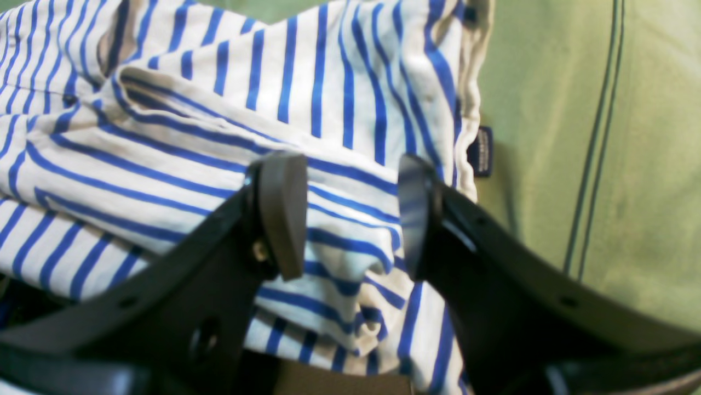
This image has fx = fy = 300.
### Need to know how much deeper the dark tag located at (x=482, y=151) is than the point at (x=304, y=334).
The front-to-back separation from the point at (x=304, y=334) back to the dark tag located at (x=482, y=151) is 3.0 centimetres.

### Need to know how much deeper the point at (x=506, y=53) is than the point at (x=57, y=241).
The front-to-back separation from the point at (x=57, y=241) back to the point at (x=506, y=53) is 3.4 centimetres.

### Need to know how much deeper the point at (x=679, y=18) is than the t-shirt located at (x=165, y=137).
The front-to-back separation from the t-shirt located at (x=165, y=137) back to the point at (x=679, y=18) is 3.3 centimetres.

